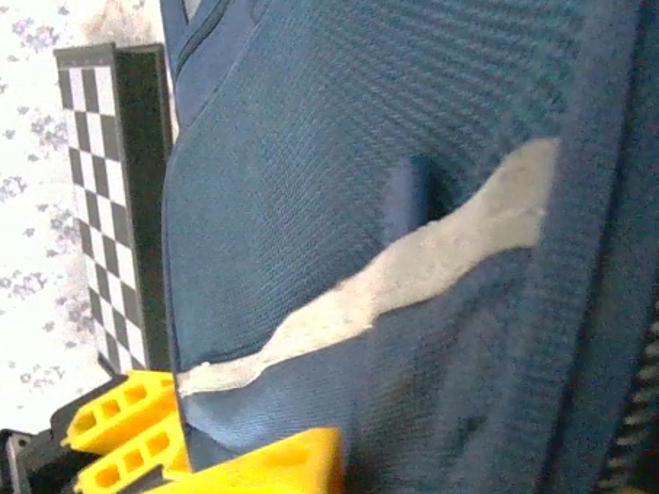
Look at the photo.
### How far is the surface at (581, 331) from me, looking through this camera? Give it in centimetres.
6.2 centimetres.

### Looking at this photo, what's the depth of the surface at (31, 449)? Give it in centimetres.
27.4 centimetres.

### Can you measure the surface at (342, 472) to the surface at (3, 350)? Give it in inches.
28.1 inches.

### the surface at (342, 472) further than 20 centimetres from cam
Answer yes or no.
No.

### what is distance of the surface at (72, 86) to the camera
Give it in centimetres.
57.3 centimetres.

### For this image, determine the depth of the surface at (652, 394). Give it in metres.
0.061 metres.

